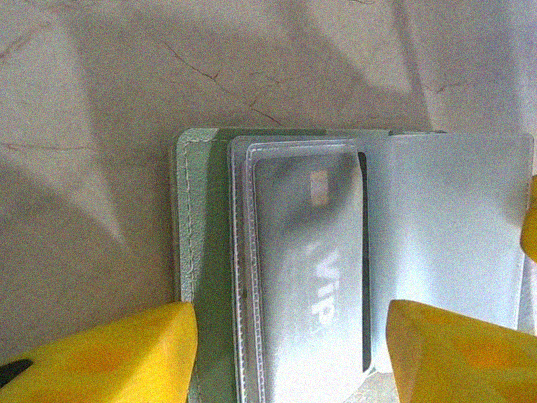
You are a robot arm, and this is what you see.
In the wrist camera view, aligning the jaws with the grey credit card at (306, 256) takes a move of 0.2 in to the right and 0.1 in up.
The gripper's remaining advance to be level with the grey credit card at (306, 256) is 0.9 in.
